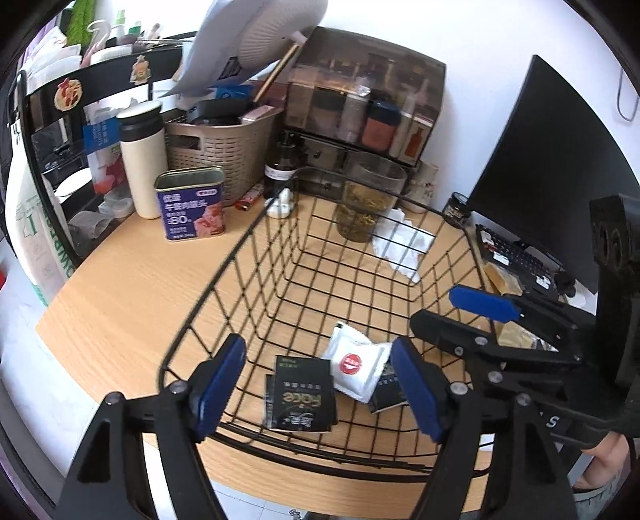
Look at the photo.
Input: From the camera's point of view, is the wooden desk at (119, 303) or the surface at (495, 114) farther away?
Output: the surface at (495, 114)
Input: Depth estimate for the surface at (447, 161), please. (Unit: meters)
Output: 0.449 m
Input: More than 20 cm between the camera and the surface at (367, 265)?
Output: yes
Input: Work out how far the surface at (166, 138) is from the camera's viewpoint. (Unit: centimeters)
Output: 27.1 cm
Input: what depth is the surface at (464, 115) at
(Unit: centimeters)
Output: 36.4 cm
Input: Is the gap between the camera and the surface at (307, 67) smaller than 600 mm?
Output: yes
